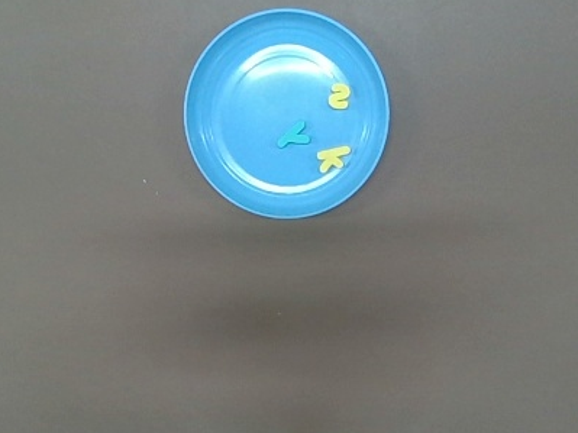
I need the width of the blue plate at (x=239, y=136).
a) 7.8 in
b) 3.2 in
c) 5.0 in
a

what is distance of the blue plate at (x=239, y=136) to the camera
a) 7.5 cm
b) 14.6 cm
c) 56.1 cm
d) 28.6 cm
c

